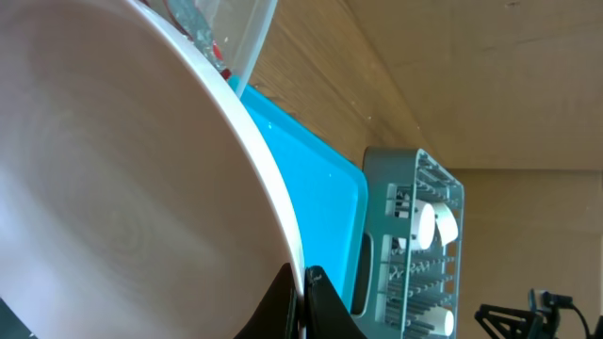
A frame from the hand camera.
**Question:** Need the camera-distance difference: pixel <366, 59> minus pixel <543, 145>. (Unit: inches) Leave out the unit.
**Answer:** -9.6

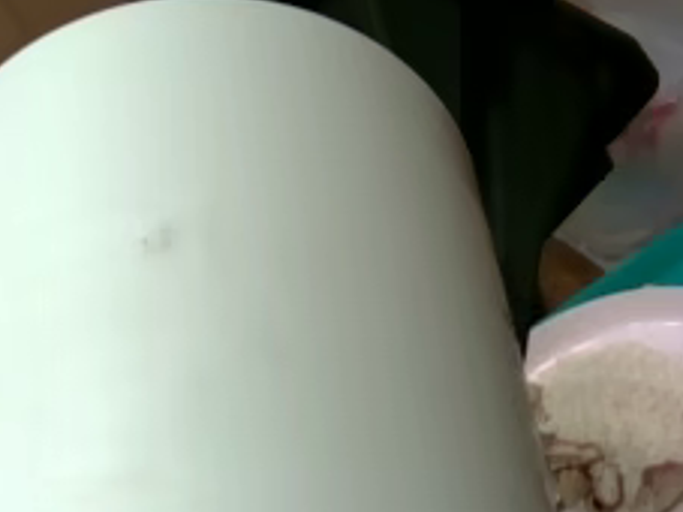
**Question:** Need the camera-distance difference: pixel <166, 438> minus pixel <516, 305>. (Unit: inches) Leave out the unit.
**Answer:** -2.8

